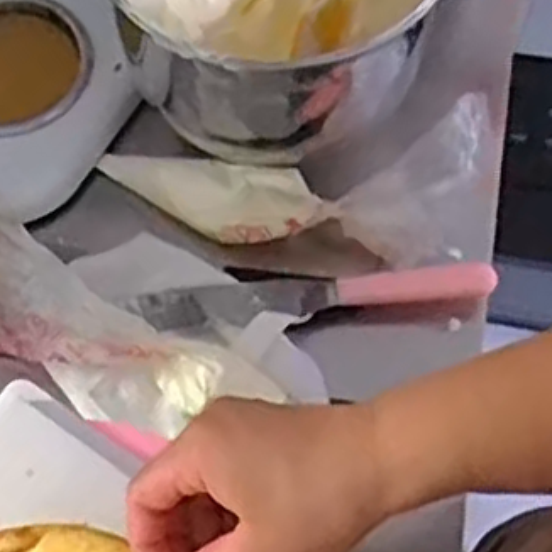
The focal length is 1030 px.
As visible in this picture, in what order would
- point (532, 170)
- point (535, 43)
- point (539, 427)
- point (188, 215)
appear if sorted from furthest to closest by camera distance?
point (535, 43) > point (532, 170) > point (188, 215) > point (539, 427)

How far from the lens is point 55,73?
78.9 centimetres

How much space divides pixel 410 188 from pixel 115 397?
24.8 centimetres

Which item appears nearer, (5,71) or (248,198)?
(248,198)

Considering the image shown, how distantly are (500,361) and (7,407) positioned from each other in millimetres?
278

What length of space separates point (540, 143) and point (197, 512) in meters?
0.95

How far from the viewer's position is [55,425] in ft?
1.85

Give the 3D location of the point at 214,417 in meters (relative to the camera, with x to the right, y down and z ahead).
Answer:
(-0.027, 0.061, 0.454)

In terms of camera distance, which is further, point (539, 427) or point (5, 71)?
point (5, 71)

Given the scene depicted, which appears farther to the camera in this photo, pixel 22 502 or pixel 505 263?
pixel 505 263

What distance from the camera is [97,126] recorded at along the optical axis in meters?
0.76

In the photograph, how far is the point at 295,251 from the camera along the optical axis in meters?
0.79

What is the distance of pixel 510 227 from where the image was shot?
1.31m

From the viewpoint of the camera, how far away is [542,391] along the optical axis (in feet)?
1.39

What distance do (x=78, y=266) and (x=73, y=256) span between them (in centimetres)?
3.7

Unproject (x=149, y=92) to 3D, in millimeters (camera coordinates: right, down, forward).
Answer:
(-85, -124, 688)

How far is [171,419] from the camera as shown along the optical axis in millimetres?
673

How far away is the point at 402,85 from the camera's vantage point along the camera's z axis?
756mm

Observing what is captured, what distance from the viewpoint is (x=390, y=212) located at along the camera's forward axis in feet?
2.33

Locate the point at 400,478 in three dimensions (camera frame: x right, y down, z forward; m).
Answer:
(0.050, 0.082, 0.429)

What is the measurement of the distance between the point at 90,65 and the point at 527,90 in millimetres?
713

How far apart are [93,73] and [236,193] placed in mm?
153

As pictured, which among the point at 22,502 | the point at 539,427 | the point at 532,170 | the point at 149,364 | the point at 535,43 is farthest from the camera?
the point at 535,43
